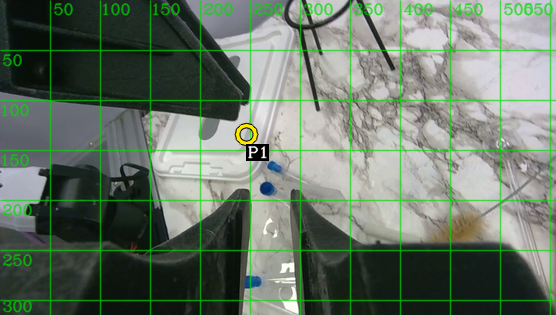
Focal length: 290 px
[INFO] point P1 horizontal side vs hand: left
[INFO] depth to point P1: 41.8 centimeters
